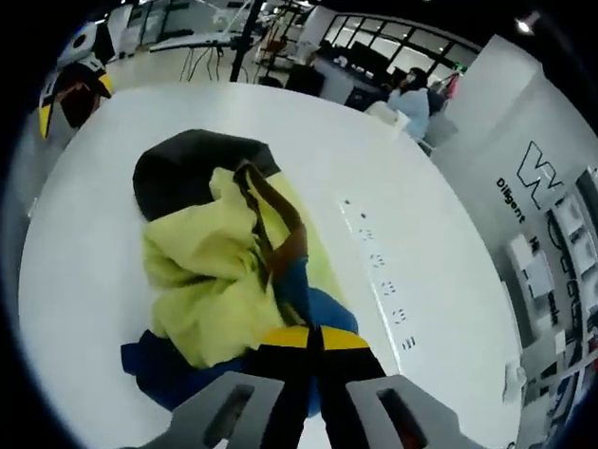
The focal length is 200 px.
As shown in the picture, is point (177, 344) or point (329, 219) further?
point (329, 219)

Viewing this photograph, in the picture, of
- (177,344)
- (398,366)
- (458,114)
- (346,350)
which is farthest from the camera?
(458,114)

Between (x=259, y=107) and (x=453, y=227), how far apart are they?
0.58m

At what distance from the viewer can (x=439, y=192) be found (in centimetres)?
52.1

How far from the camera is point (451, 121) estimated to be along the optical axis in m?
1.56

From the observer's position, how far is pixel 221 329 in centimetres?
13.7

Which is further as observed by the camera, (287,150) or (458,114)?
(458,114)

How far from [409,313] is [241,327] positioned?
0.22 meters

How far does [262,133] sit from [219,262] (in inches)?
10.79

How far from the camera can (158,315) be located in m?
0.13

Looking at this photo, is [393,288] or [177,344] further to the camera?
[393,288]

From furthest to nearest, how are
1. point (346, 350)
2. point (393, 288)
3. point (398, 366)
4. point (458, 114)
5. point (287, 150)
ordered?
point (458, 114) > point (287, 150) > point (393, 288) > point (398, 366) > point (346, 350)

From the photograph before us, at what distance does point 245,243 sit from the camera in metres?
0.17

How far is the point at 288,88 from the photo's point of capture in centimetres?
236.0

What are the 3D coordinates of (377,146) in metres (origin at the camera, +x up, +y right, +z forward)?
(0.221, 0.216, 0.506)

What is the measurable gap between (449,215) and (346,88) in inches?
74.12

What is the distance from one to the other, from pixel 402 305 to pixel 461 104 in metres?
2.47

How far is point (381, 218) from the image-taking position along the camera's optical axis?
0.32 meters

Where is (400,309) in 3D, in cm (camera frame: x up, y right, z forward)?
(-11.5, 13.5, 22.9)

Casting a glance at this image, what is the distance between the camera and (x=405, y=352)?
193mm

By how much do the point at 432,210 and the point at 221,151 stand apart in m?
0.48

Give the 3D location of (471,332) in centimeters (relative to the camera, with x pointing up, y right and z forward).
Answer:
(-21.4, 34.3, 24.7)

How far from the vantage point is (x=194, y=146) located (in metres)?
0.20
